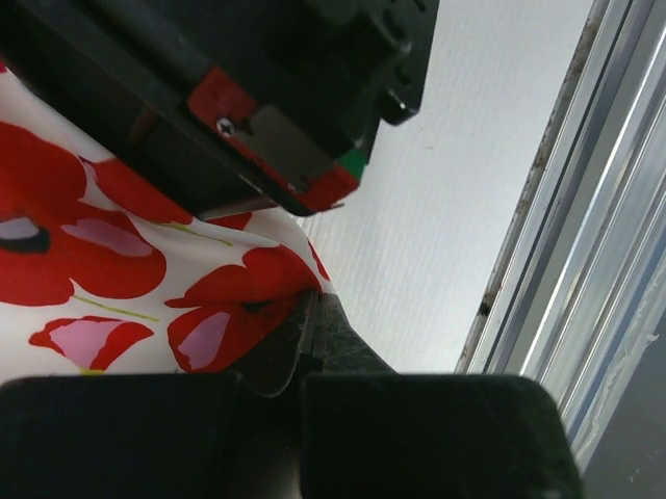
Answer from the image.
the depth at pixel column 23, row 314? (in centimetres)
11.6

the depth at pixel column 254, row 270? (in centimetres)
13.3

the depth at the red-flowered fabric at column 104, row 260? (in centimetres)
11.8

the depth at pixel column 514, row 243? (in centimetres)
20.2

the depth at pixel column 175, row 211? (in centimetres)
11.9

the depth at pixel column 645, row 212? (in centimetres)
20.2

